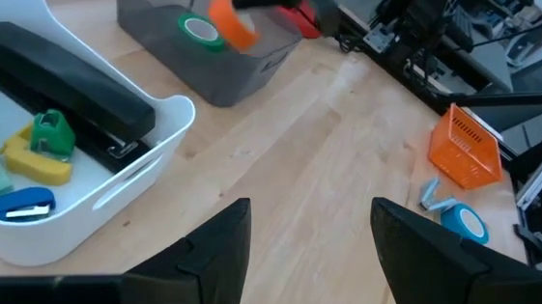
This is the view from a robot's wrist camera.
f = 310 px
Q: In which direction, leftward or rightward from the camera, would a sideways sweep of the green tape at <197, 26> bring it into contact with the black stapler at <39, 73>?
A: Leftward
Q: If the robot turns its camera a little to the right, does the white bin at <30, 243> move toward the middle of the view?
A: No
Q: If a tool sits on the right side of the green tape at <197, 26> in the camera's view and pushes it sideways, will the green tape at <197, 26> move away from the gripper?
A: Yes
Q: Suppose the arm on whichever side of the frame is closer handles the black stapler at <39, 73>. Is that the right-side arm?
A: No
